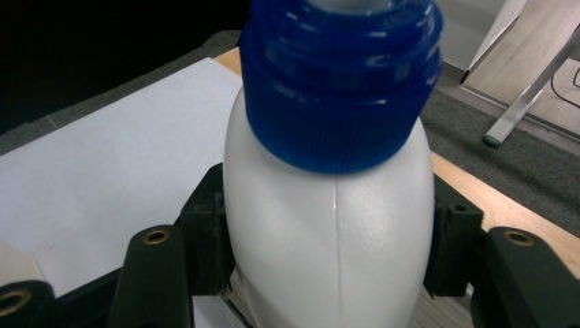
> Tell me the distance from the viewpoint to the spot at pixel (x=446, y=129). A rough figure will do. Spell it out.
One hundred twenty-nine centimetres.
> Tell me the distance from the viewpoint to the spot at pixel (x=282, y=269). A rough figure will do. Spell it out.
Seven centimetres.
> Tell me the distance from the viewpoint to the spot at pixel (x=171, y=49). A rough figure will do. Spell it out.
One hundred forty centimetres.
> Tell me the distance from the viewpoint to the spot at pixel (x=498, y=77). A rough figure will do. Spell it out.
One hundred fifty-one centimetres.
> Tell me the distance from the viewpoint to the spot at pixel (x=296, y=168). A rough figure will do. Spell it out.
Seven centimetres.
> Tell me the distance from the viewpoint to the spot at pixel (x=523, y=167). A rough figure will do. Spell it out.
One hundred sixteen centimetres.
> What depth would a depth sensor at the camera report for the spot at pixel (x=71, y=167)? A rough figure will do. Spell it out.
Thirty-three centimetres.
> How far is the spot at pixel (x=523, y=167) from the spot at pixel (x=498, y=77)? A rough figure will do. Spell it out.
Sixty centimetres.
